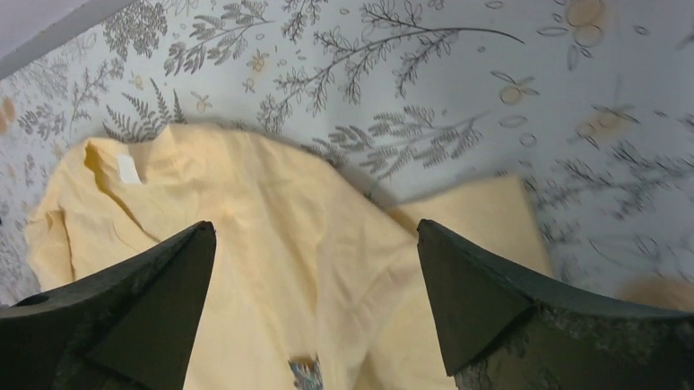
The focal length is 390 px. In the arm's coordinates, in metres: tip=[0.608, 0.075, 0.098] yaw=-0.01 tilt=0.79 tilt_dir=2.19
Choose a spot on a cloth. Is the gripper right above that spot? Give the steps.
Cloth: at (317, 295)
Spot straight below the gripper: (393, 177)
Offset right in the picture: about -0.052 m
Offset up in the picture: about -0.093 m
Picture right, in the arm's axes = (cos(yaw), sin(yaw)) = (cos(-0.01), sin(-0.01)) = (1.000, -0.010)
Picture up, in the arm's axes = (-sin(yaw), cos(yaw)) = (0.010, 1.000)
Move = offset right * picture right + offset up * picture up = -0.052 * (1.000, -0.010) + (-0.093) * (0.010, 1.000) = (-0.053, -0.092) m
Goal = tip + move = (0.608, 0.075) + (-0.053, -0.092) = (0.555, -0.017) m
Length of the move = sqrt((-0.053)^2 + (-0.092)^2) = 0.106 m
Lined up (within 0.02 m)? 0.106 >= 0.02, so no
